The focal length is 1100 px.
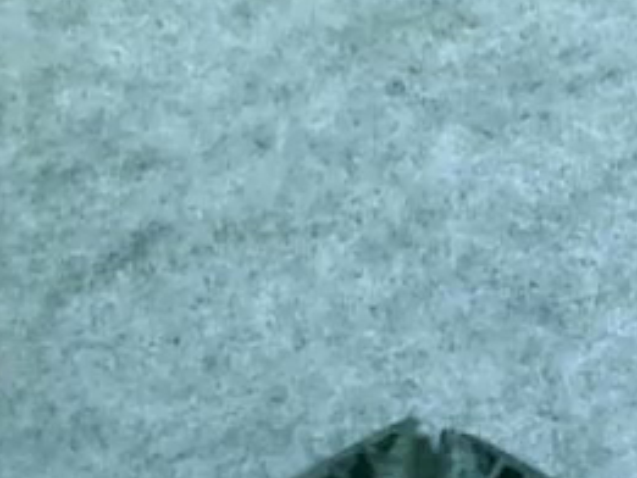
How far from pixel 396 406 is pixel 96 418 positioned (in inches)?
1.82

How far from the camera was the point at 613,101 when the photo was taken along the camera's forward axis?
0.191 meters

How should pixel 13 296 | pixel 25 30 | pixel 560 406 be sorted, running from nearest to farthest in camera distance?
1. pixel 560 406
2. pixel 13 296
3. pixel 25 30

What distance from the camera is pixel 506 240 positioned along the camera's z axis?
0.599ft

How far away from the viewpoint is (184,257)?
0.190 meters

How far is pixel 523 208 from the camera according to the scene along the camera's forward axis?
185 mm

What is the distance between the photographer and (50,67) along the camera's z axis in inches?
8.28

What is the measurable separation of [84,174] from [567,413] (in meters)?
0.092

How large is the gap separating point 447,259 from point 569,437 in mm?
36

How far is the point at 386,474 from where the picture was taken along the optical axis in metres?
0.115

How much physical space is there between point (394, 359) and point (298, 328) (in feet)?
0.054

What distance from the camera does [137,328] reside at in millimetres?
185

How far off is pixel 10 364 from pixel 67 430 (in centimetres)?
1.5

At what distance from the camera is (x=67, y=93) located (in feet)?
0.679

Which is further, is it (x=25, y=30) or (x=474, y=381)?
(x=25, y=30)

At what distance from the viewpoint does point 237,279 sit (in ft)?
0.611

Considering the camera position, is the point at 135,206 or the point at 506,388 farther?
the point at 135,206

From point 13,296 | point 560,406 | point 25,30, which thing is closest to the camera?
point 560,406

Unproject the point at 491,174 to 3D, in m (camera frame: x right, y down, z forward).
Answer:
(0.030, -0.011, 0.188)

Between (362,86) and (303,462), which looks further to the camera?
(362,86)

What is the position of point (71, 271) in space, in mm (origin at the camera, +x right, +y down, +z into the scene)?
(-40, 5, 191)

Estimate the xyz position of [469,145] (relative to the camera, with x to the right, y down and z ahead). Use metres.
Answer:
(0.026, -0.017, 0.191)
